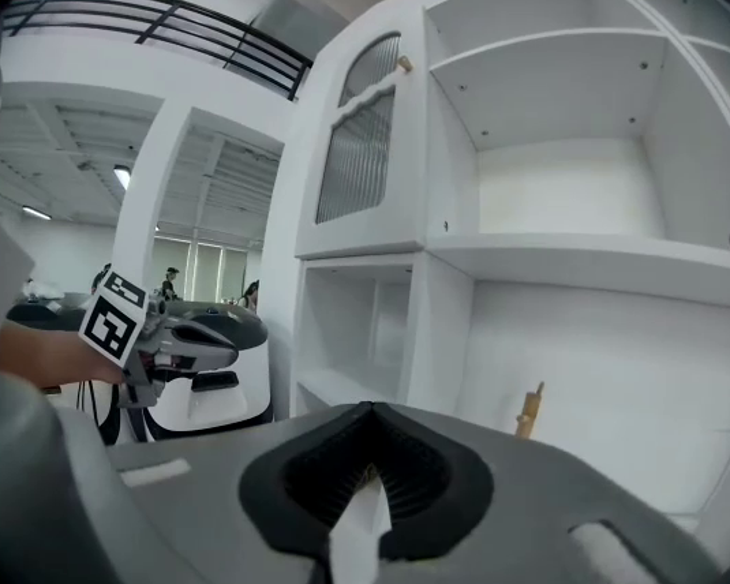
**Estimate how far from the lens the point at (411, 135) is. Measure in inches. Format: JSON**
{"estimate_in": 9.5}

**Estimate how far from the lens the point at (411, 349) is. Measure in inches. Format: JSON**
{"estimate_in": 9.3}

**Estimate how far from the lens the point at (243, 198) is. Measure in inches. Format: JSON**
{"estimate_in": 111.4}

**Estimate how far from the lens the point at (221, 298) is. Measure in inches. Format: JSON**
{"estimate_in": 199.6}

**Estimate how far from the lens the point at (564, 287) is. Measure in inches. Format: JSON**
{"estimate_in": 11.3}

